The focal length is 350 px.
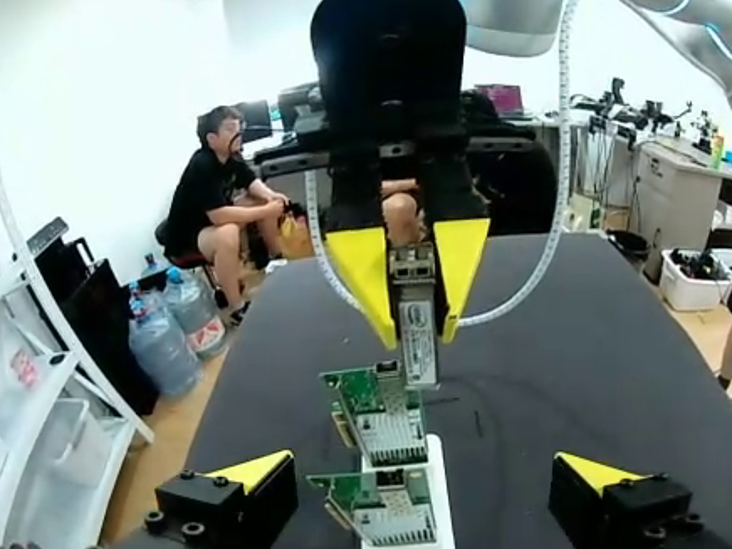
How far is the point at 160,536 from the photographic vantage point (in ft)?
0.163

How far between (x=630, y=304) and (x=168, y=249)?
6.429 ft

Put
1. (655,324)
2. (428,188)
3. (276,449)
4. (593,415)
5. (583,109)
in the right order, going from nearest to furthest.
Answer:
(428,188) < (593,415) < (276,449) < (655,324) < (583,109)

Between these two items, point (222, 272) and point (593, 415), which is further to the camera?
point (222, 272)

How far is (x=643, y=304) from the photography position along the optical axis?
41.6 cm

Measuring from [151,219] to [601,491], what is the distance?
2.653 meters

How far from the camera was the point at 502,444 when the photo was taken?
0.299 m

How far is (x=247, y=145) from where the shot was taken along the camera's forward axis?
8.731 ft

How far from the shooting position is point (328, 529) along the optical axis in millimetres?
259

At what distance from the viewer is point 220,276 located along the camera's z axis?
164.2cm

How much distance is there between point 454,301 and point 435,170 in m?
0.065

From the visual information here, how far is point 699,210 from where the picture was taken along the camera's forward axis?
1248 millimetres

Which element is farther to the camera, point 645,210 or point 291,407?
point 645,210

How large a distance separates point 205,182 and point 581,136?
238.5 centimetres

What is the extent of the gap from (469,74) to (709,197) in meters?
1.836

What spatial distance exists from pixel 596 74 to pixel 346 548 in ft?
10.002

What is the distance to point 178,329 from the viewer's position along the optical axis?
1.511 m

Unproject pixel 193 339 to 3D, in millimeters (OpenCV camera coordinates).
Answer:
(-881, 295, 1622)

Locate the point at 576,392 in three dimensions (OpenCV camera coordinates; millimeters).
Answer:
(233, 127, 327)

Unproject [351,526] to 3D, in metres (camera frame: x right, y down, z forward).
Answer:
(-0.016, 0.169, 0.197)

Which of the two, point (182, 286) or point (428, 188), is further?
point (182, 286)

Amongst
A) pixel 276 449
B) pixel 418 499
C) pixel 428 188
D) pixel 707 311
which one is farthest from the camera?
pixel 707 311

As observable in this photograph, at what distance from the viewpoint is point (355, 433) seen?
260 mm
